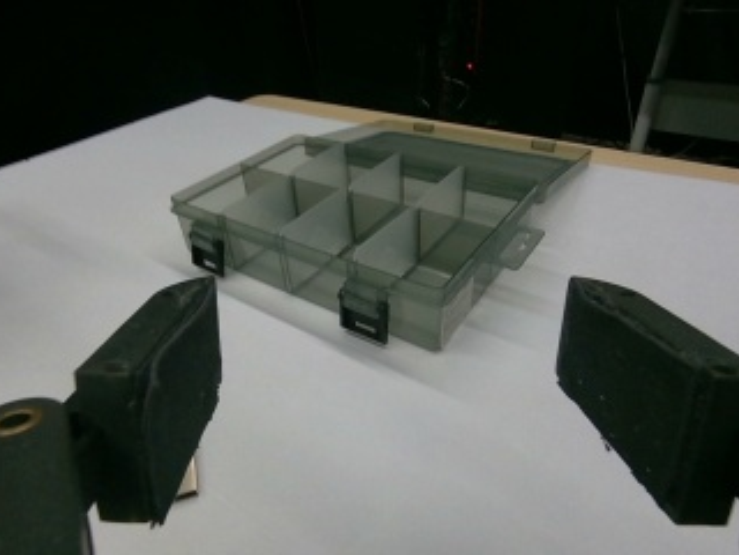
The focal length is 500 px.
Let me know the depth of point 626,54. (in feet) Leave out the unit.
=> 5.5
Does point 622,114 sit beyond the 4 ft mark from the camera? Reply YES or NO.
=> YES
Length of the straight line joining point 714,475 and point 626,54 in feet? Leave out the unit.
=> 6.4
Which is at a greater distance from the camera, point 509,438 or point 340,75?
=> point 340,75
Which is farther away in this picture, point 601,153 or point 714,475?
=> point 601,153
